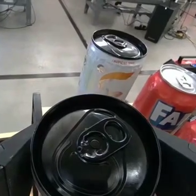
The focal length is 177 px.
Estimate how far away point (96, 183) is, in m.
0.07
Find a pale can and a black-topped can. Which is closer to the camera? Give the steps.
Pale can: pixel (110, 62), depth: about 15.2 cm
Black-topped can: pixel (95, 147), depth: about 7.5 cm
Comparison: 7.5 < 15.2
Answer: black-topped can
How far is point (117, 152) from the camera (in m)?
0.08
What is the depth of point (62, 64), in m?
2.17
